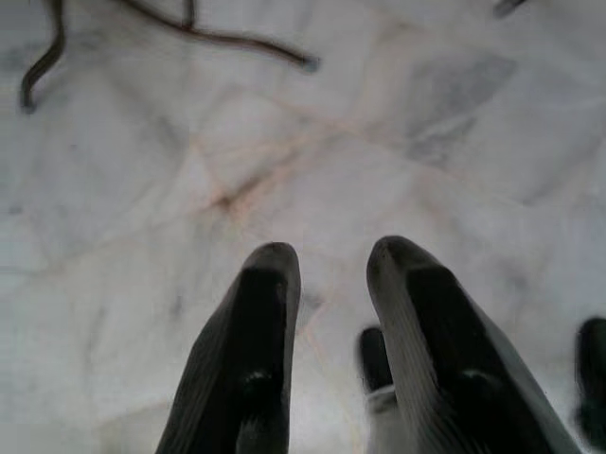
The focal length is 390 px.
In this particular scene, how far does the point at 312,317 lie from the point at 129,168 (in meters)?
0.499

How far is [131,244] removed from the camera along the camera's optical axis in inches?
30.32

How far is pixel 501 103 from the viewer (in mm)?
757

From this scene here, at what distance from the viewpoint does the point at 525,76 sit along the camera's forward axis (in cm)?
77.7

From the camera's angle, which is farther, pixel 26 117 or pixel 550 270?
pixel 26 117

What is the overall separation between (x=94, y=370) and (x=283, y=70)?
703 millimetres

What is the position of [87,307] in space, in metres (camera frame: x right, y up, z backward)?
(-0.438, -0.159, -0.758)

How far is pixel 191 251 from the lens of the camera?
0.734m

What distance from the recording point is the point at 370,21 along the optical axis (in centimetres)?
80.0

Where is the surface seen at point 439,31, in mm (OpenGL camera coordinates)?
(275, 408, -787)

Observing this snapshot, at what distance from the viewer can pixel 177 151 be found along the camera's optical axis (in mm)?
796

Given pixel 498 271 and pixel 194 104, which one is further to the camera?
pixel 194 104

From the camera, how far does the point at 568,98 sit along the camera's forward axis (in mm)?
770

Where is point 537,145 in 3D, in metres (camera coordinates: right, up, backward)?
(0.441, 0.159, -0.728)

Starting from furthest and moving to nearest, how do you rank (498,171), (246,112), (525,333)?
1. (246,112)
2. (498,171)
3. (525,333)

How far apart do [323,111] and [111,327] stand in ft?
1.948

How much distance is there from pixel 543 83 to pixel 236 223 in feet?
2.245

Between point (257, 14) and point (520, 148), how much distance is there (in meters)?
0.611

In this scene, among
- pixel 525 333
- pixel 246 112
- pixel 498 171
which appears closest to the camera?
pixel 525 333

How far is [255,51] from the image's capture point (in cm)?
81.2

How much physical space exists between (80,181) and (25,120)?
0.705ft

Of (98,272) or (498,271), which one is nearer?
(498,271)

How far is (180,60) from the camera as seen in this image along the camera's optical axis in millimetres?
829
